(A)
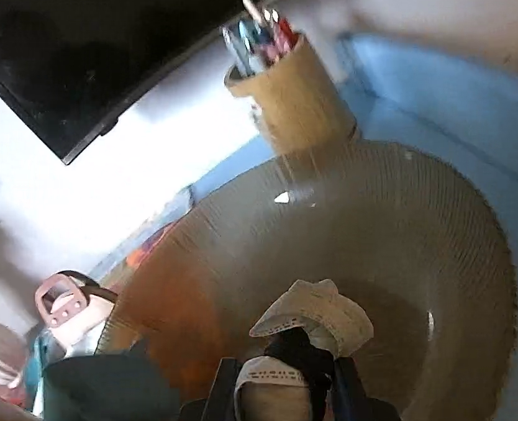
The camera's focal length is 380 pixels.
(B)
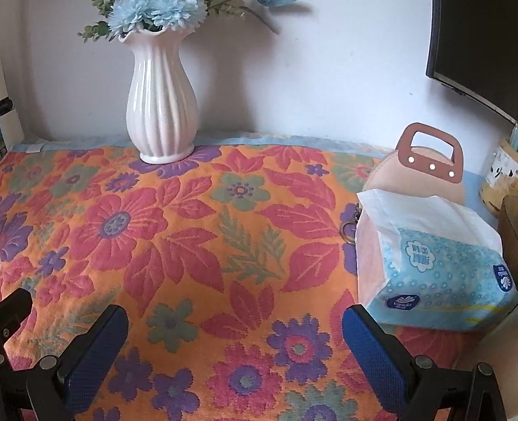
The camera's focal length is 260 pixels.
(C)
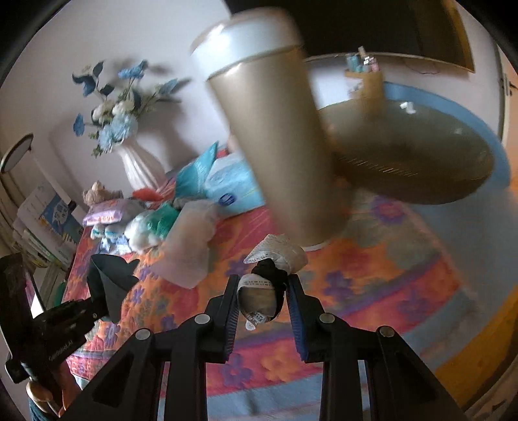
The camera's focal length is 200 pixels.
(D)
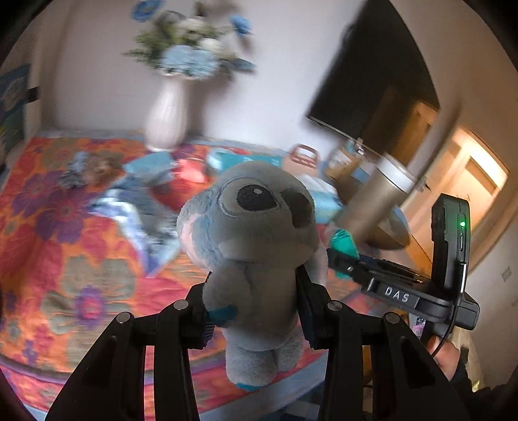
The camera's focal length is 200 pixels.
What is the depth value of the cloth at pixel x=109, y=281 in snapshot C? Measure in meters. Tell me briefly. Looks like 0.133 metres.
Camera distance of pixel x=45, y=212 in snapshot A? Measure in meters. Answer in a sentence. Its depth is about 0.517 metres.
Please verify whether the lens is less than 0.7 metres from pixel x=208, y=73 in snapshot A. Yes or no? yes
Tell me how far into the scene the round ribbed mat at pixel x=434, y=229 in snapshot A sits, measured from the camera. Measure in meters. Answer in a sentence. I'd say 0.191 metres.
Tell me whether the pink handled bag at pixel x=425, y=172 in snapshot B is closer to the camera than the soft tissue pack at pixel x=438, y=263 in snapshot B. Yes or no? no
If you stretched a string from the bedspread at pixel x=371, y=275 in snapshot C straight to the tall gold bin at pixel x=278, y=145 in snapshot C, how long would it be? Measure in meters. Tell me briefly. Just about 0.130 metres.
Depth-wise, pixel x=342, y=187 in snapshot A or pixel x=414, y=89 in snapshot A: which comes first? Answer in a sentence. Pixel x=342, y=187 in snapshot A is closer.
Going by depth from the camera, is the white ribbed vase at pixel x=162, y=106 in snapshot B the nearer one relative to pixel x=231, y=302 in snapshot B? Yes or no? no
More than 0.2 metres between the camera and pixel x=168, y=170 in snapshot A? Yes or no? yes
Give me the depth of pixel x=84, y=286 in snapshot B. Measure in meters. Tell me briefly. Depth: 0.155 metres.
